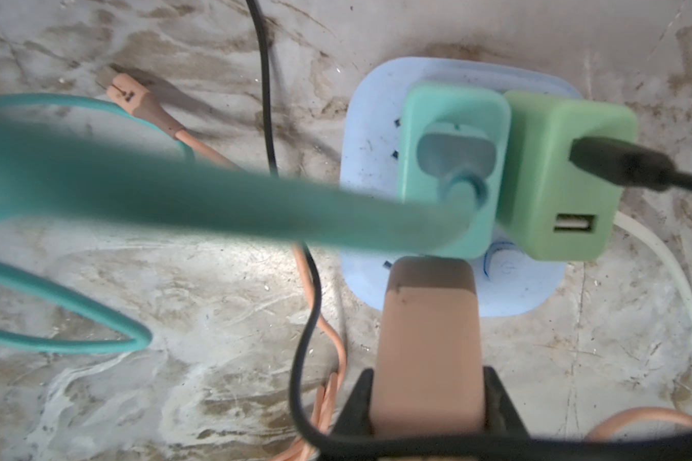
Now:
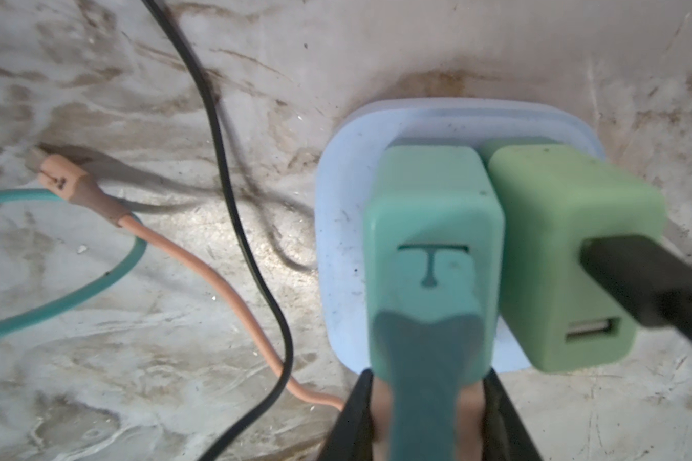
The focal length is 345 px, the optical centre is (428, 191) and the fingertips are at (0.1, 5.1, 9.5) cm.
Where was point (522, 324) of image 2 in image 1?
[518, 219]
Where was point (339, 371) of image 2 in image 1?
[341, 315]
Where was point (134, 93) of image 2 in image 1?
[201, 30]
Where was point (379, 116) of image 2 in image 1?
[406, 61]
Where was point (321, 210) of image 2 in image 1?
[349, 139]
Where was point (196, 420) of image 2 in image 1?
[200, 350]
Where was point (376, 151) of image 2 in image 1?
[402, 89]
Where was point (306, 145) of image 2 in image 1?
[340, 94]
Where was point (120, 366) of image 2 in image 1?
[140, 284]
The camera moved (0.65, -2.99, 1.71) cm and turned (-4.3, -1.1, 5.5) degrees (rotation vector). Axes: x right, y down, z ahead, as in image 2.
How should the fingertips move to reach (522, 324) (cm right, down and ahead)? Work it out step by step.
Same point in image 1: (518, 219)
Lens distortion: small
With the camera's turn undone = (518, 219) rotated by (4.3, 1.1, -5.5) degrees = (526, 184)
Disparity in y = 184 − 324 = -140 px
Pixels from centre = 184 − 191 = -7 px
Depth = (focal length × move down − pixels from centre × move ahead) ÷ disparity = (345 × (-2.99) − (-7) × 1.71) ÷ (-140) = (-1031.55 − (-11.97)) ÷ (-140) = -1019.58 ÷ (-140) = 7.3 cm
Right of the camera ≈ 2.0 cm
Down from the camera ≈ 2.6 cm
Offset = (right, down, depth) − fingertips = (2.0, 2.6, 7.3) − (0.1, 5.1, 9.5) = (1.9, -2.5, -2.2) cm
Between the fingers? no
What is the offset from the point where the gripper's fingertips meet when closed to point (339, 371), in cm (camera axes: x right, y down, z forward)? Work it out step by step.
Same point in image 1: (341, 315)
Lens distortion: small
With the camera's turn undone = (341, 315) rotated by (4.3, 1.1, -5.5) degrees = (361, 293)
Disparity in y = 293 − 371 = -78 px
Pixels from centre = 293 − 191 = 102 px
Depth = (focal length × move down − pixels from centre × move ahead) ÷ disparity = (345 × (-2.99) − 102 × 1.71) ÷ (-78) = (-1031.55 − 174.42) ÷ (-78) = -1205.97 ÷ (-78) = 15.5 cm
Right of the camera ≈ -4.0 cm
Down from the camera ≈ 7.5 cm
Offset = (right, down, depth) − fingertips = (-4.0, 7.5, 15.5) − (0.1, 5.1, 9.5) = (-4.1, 2.4, 6.0) cm
Between the fingers? no
